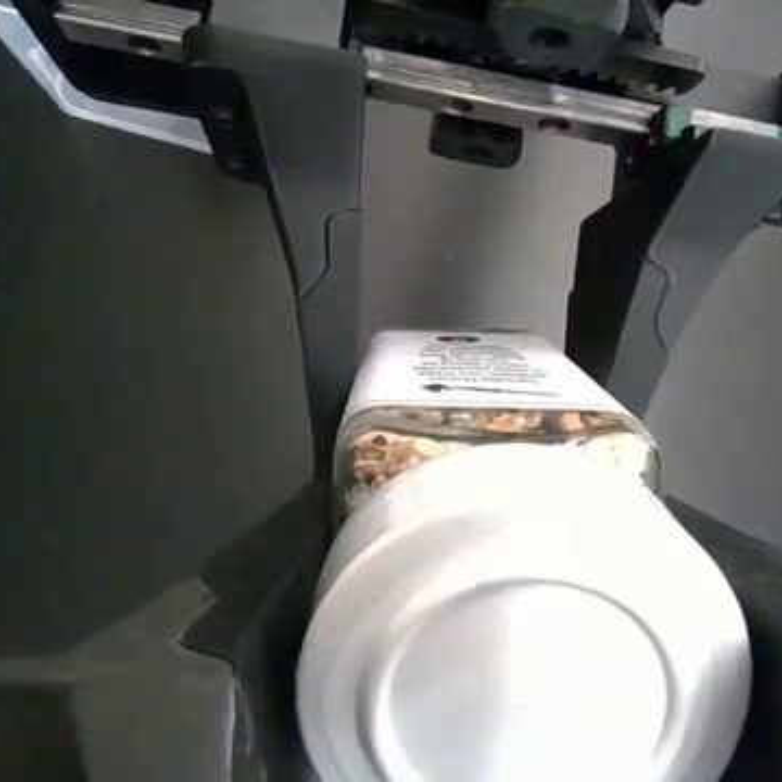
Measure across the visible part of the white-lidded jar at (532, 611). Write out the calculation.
True size ≈ 4.1 cm
Edge pixels: (316, 611), (739, 611)
Size in pixels = 739 - 316 = 423 px
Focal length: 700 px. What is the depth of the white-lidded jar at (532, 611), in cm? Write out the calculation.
Distance = focal length · true size / size in pixels = 700 · 4.1 / 423 = 6.8 cm
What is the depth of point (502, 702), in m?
0.063
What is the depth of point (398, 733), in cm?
6.3
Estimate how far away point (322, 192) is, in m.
0.115
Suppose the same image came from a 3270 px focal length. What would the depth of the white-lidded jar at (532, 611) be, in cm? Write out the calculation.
Distance = focal length · true size / size in pixels = 3270 · 4.1 / 423 = 31.7 cm
